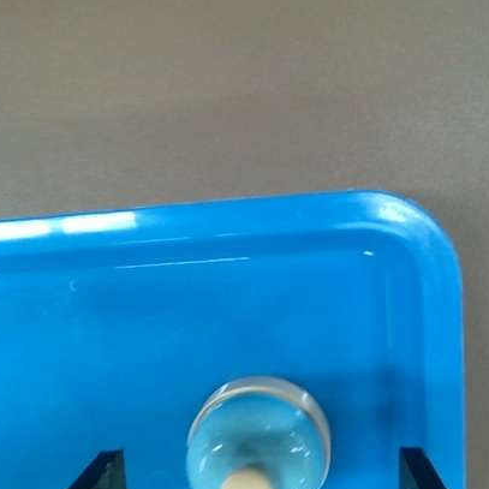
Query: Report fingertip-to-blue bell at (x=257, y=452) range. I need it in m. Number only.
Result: 0.020
